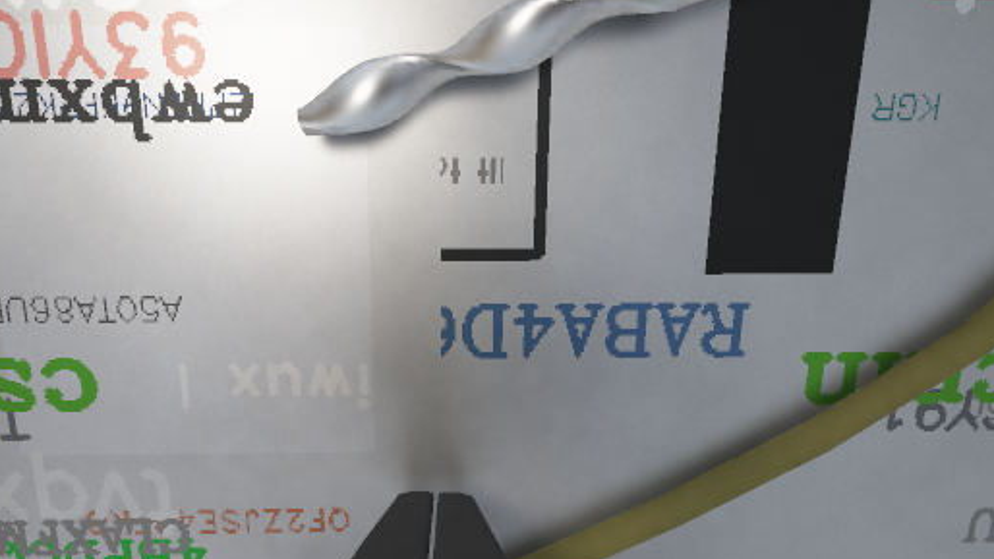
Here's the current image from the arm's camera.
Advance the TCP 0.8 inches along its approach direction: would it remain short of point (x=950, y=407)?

No

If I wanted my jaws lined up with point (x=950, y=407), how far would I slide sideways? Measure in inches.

4.2 to the right

